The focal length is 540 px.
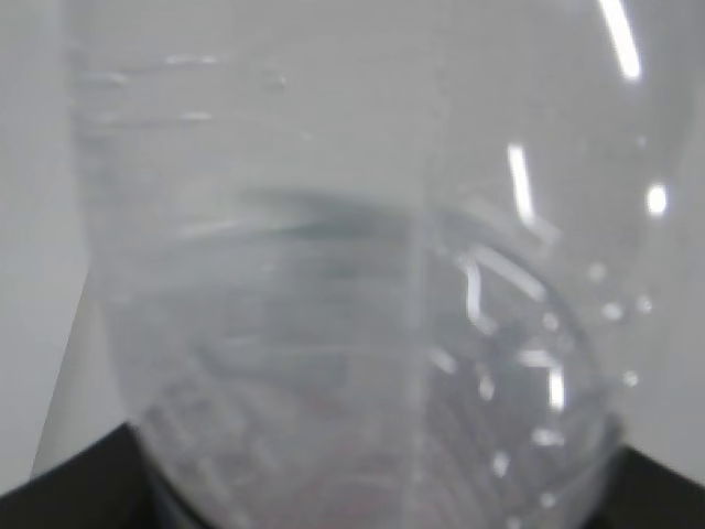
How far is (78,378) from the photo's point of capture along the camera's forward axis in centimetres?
38.3

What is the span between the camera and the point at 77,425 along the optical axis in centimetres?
38.4

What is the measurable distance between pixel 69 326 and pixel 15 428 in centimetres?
7.2

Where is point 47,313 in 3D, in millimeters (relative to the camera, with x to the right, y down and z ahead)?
(-202, 45, 359)

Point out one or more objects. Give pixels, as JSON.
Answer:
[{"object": "bottle", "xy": [364, 287]}]

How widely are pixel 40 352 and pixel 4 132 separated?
0.461ft

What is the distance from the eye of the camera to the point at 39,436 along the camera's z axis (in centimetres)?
35.1

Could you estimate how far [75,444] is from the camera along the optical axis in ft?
1.261

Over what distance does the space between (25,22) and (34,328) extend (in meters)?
0.188

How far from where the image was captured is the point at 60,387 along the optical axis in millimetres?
369

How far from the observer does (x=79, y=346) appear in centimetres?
38.6

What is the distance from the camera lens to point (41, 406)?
14.10 inches

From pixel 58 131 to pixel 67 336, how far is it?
0.458 feet

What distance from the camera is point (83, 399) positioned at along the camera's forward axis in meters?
0.388

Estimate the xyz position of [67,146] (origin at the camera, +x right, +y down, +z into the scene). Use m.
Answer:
(-0.192, -0.066, 0.364)
